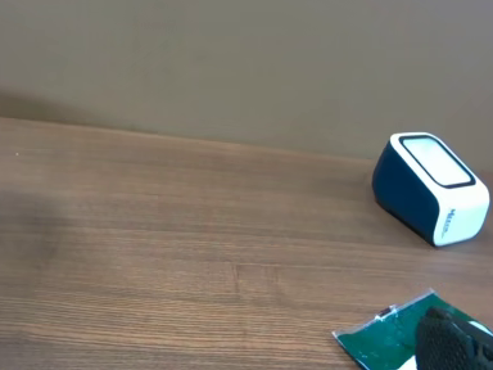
ok so the teal packet and the white barcode scanner, which one is further away from the camera in this shot
Answer:
The white barcode scanner
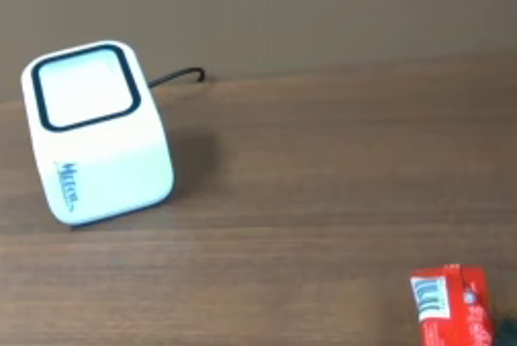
ok so the white barcode scanner and the orange-red snack packet at [450, 291], which one is further away from the camera in this shot
Answer:
The white barcode scanner
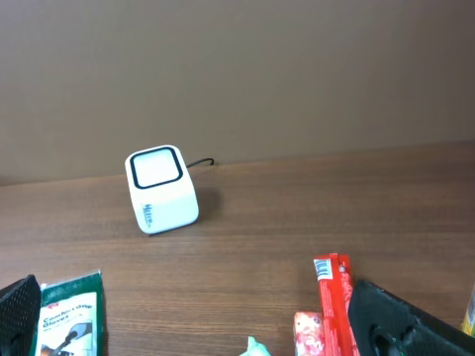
ok so the orange-red snack packet at [332, 266] and the white barcode scanner, which one is further away from the camera in this shot
Answer:
The white barcode scanner
